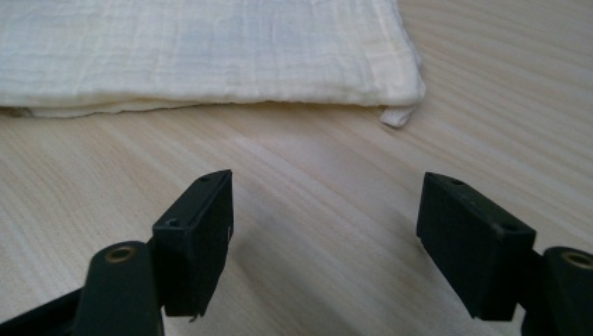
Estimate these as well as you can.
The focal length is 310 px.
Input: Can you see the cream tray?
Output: No
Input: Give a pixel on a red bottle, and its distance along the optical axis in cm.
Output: This photo doesn't show any red bottle.
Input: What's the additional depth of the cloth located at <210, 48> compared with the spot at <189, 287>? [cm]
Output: 8.7 cm
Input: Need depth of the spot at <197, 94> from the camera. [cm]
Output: 13.7 cm
